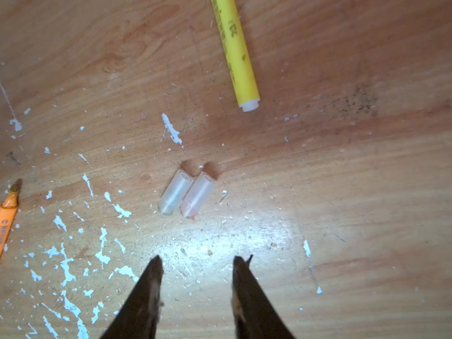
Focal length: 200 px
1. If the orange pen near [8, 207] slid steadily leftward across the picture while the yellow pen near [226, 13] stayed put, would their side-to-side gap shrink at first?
No
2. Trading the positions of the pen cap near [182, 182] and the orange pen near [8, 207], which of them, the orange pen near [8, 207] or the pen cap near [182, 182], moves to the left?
The pen cap
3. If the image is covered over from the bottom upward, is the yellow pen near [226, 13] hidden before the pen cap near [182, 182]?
No
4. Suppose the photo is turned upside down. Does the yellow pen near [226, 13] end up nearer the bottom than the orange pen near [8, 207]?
Yes
